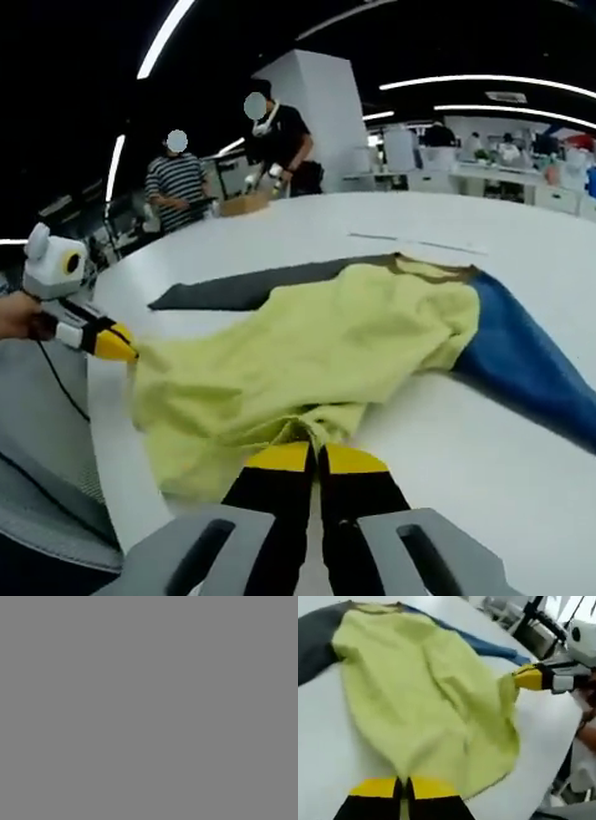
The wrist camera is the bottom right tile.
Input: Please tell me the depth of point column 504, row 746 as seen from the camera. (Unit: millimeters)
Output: 240 mm
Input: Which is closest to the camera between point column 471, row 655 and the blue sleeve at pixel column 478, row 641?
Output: Point column 471, row 655
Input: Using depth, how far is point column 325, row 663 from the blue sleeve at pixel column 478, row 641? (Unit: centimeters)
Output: 35.6 cm
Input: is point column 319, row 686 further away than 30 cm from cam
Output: No
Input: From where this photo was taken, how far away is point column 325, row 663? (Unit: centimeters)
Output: 20.3 cm
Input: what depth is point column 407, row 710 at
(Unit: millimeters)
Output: 195 mm
